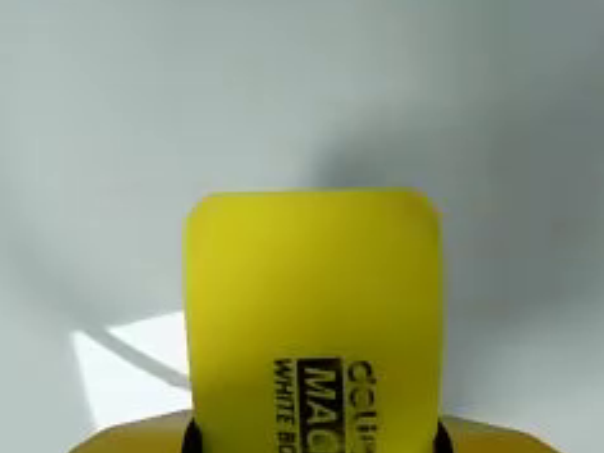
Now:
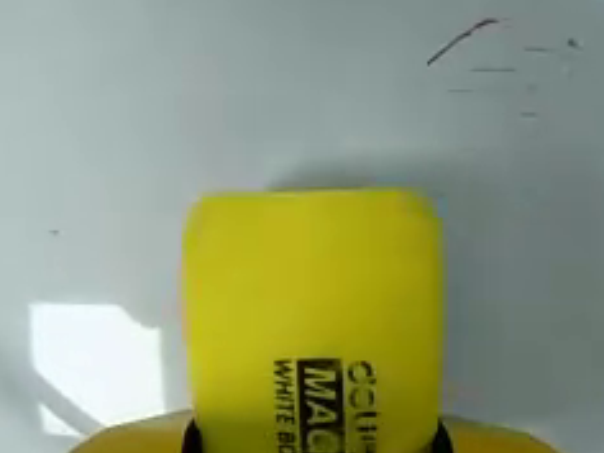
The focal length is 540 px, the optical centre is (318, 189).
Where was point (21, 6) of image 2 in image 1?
[311, 79]
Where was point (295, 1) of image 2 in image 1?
[546, 57]
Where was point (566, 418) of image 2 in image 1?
out of view
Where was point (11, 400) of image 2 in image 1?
hidden
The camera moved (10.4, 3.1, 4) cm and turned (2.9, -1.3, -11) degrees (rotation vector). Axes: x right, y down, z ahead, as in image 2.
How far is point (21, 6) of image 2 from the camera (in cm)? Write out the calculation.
Same point in image 1: (311, 79)
Lens distortion: too large to triangulate
Estimated depth ~ 14.8 cm
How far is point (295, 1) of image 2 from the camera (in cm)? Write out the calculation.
Same point in image 1: (546, 57)
Lens distortion: too large to triangulate
Estimated depth ~ 14.6 cm
